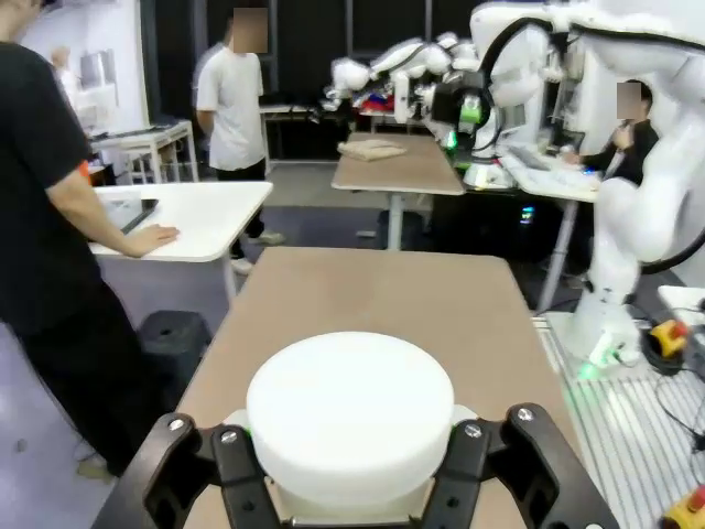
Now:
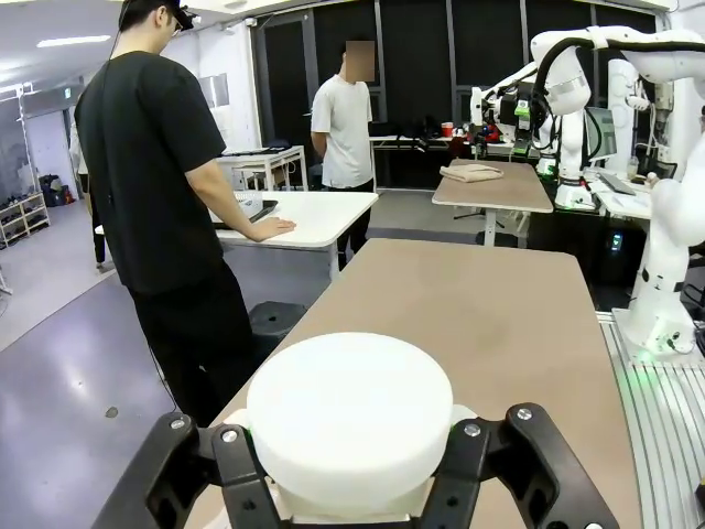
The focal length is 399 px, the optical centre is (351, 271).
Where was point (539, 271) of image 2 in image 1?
[468, 284]
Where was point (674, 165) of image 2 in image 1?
[582, 134]
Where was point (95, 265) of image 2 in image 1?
out of view
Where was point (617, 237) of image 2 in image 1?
[527, 210]
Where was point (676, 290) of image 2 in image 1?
[625, 302]
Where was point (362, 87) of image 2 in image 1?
[253, 59]
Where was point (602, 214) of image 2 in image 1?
[515, 193]
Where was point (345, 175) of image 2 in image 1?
[234, 156]
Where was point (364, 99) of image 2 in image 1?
[254, 72]
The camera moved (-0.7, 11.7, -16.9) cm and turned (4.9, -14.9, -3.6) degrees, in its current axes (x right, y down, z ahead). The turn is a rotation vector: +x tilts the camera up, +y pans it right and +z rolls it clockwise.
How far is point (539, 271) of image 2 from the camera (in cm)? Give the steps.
Match in image 1: (468, 284)
Lens distortion: too large to triangulate
Depth by eye ~ 90.5 cm
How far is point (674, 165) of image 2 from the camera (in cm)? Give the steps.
Match in image 1: (582, 134)
Lens distortion: too large to triangulate
Depth by eye ~ 321.0 cm
